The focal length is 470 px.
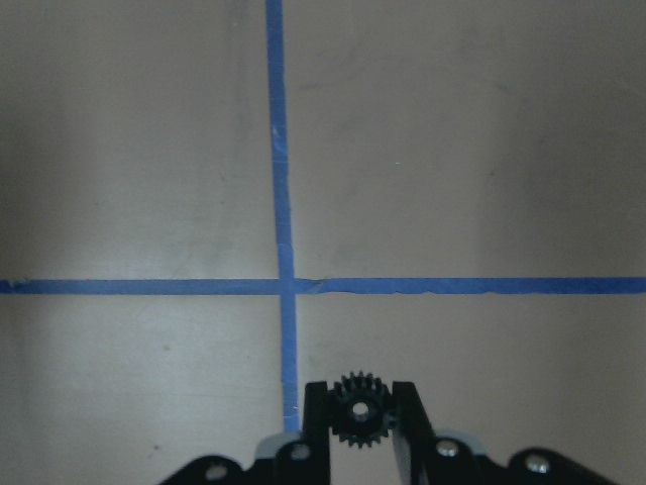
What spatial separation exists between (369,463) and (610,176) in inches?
9.00

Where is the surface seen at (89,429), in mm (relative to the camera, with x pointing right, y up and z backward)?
(-166, -132, -321)

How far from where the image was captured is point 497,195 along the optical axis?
0.904 ft

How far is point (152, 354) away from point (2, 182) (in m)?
0.152

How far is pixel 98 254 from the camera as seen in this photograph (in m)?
0.307

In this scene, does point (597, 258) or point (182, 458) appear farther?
point (182, 458)

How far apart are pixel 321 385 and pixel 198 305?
0.557 feet

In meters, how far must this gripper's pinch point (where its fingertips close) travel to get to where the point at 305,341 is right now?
0.141

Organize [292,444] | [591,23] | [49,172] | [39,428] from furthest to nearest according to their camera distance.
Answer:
[39,428] → [49,172] → [591,23] → [292,444]

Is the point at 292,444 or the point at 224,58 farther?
the point at 224,58

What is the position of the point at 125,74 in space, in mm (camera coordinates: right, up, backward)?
(-127, 103, -292)

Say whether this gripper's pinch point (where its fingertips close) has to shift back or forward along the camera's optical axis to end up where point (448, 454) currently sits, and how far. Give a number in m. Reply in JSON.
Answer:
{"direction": "back", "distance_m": 0.049}

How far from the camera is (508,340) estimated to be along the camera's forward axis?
284 mm

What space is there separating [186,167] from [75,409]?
0.186 metres

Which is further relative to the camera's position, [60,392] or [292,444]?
[60,392]

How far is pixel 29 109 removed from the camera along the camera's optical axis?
30.1 centimetres

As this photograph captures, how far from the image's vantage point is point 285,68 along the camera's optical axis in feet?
0.922

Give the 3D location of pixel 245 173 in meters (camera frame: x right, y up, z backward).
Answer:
(-0.052, 0.041, -0.290)

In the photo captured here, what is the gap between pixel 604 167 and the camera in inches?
10.54

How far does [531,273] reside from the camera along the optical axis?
0.278 metres

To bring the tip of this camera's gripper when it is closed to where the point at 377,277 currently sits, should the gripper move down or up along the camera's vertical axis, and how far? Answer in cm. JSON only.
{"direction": "up", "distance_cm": 3.7}

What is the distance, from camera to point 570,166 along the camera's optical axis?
269 mm

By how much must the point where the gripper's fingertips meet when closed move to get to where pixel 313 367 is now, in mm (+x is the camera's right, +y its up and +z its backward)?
(-21, -22, -139)

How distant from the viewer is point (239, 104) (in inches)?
11.27

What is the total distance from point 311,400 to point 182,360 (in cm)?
19.1

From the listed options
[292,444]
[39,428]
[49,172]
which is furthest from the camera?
[39,428]
